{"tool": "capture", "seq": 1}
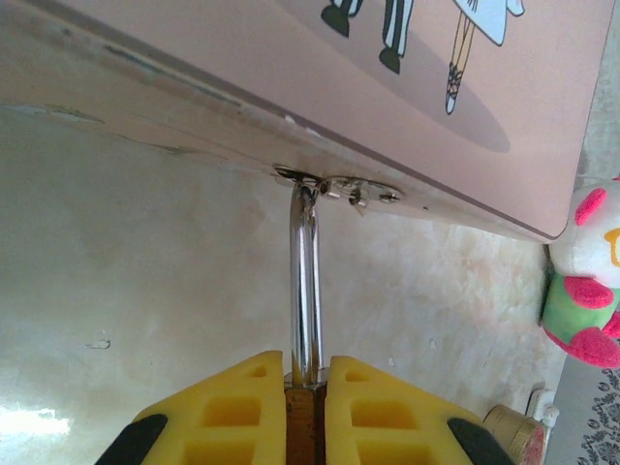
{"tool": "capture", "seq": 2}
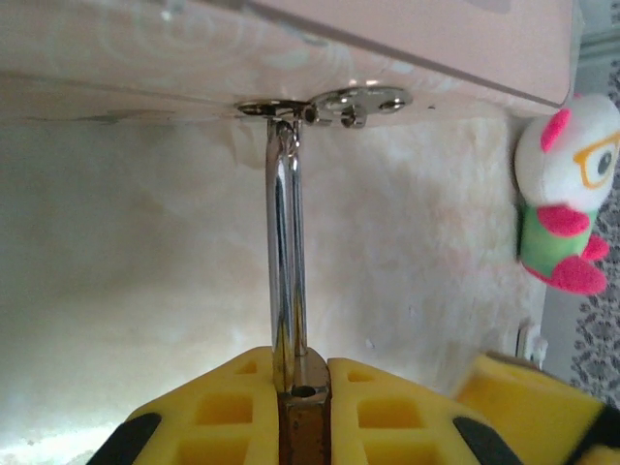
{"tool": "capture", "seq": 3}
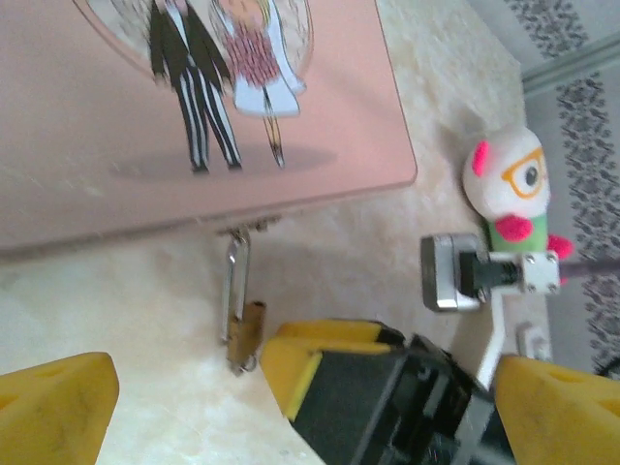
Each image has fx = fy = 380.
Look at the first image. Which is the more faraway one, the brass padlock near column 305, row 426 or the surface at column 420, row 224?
The surface at column 420, row 224

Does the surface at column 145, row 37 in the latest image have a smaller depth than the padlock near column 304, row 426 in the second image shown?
Nope

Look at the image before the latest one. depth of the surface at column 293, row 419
Roughly 6.7 centimetres

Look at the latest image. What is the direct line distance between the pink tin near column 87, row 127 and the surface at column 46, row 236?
Roughly 3.5 centimetres

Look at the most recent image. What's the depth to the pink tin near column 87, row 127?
Roughly 11.3 centimetres

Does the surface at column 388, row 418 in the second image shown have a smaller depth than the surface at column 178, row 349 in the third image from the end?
Yep

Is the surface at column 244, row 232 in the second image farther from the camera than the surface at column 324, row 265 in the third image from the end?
Nope

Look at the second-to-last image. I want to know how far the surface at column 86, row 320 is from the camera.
Roughly 10.6 centimetres

